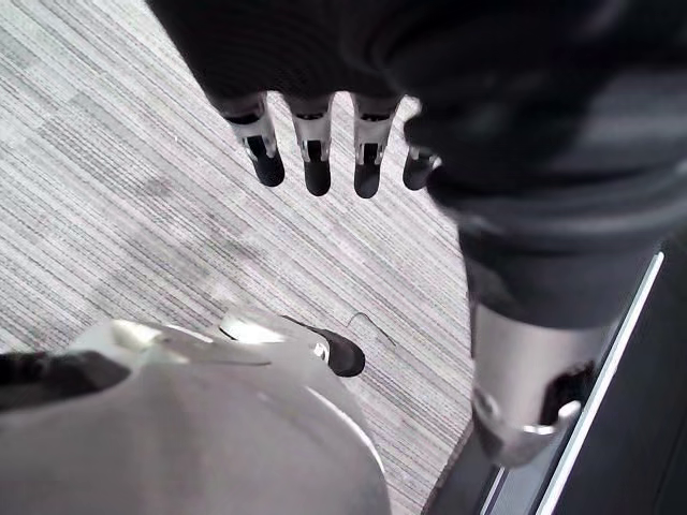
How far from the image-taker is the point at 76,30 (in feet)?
1.778

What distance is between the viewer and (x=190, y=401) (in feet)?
0.353

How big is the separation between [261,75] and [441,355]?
65.2cm

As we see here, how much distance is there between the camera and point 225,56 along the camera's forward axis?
76 mm

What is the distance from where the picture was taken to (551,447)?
54.0cm

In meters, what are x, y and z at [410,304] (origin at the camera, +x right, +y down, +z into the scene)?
(0.116, 0.075, 0.655)

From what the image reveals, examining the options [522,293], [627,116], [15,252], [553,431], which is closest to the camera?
[627,116]

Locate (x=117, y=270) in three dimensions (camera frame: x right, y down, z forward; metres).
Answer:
(-0.376, 0.007, 0.520)

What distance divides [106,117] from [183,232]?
0.741ft

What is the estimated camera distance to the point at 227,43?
7.1 cm

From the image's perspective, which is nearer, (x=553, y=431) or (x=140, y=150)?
(x=553, y=431)

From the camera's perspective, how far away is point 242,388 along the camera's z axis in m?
0.131

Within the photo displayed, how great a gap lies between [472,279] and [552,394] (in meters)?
0.035

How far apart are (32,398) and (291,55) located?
0.351 feet

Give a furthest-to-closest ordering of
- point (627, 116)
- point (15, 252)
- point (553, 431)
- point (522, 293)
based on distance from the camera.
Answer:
point (15, 252) > point (553, 431) > point (522, 293) > point (627, 116)

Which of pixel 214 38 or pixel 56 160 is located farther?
pixel 56 160

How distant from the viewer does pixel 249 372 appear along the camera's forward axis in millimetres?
146

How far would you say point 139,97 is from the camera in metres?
0.560

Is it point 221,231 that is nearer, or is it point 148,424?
point 148,424

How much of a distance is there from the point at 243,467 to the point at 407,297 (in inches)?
22.66

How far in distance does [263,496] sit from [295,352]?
0.132m

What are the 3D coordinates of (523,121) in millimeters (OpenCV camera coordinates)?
(25, -22, 49)

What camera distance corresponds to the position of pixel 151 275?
53.3 centimetres
